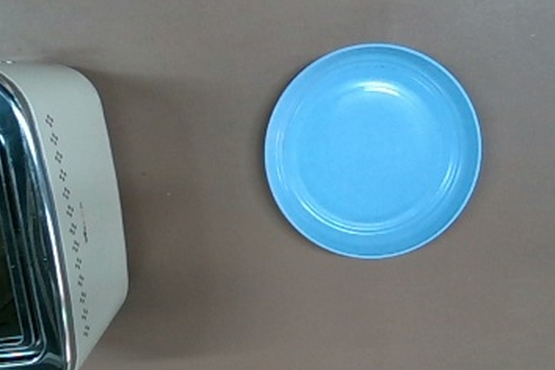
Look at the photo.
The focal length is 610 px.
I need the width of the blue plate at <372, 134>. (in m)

0.198

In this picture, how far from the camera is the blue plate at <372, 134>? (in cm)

56.6

